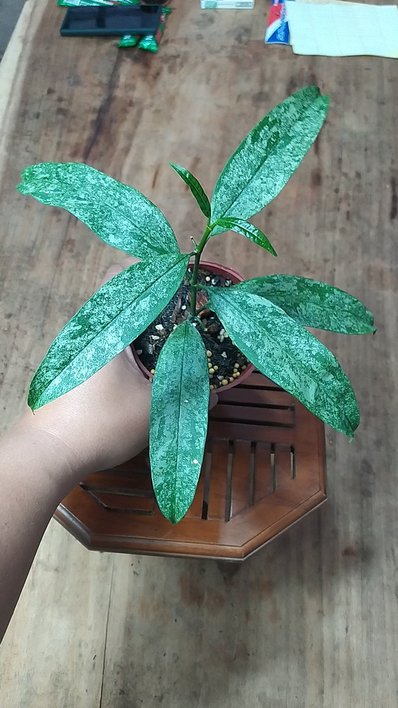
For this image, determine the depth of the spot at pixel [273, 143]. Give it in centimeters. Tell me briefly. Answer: Somewhere near 43.8 cm.
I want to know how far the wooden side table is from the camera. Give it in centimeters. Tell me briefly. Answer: Around 55.7 cm.
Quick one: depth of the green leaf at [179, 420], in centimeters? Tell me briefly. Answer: It's roughly 44.2 cm from the lens.
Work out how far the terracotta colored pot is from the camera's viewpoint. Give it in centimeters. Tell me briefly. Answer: Maybe 53.9 cm.
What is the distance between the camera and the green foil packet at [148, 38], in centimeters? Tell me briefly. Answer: Close to 89.3 cm.
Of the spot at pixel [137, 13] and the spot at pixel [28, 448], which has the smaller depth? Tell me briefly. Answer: Closer: the spot at pixel [28, 448]
